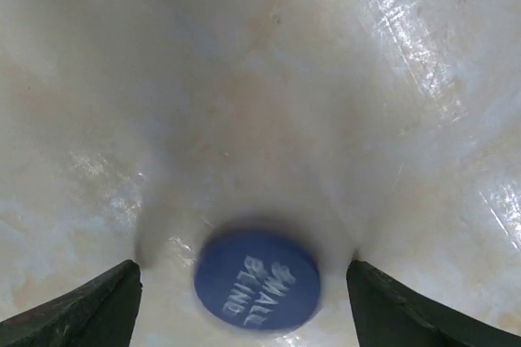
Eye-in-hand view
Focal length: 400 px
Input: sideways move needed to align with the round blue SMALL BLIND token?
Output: Right by 0.4 cm.
